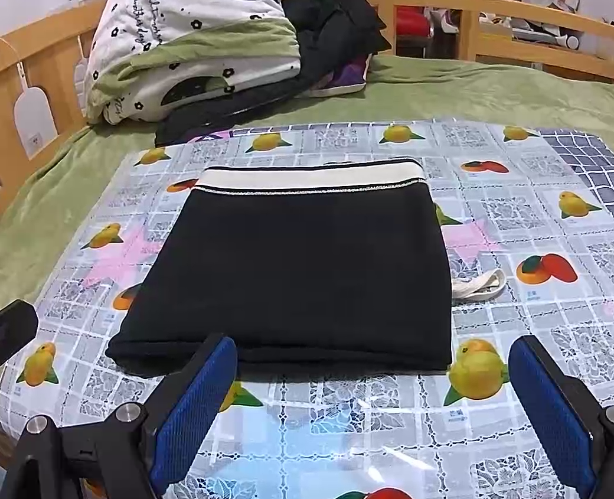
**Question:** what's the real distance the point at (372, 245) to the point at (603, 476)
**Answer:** 32.7 centimeters

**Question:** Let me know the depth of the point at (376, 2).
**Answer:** 92.9 centimeters

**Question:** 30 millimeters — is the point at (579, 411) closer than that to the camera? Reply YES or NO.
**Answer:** NO

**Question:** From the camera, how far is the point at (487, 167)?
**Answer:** 53.3 centimeters

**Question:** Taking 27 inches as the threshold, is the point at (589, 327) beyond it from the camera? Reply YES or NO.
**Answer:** NO

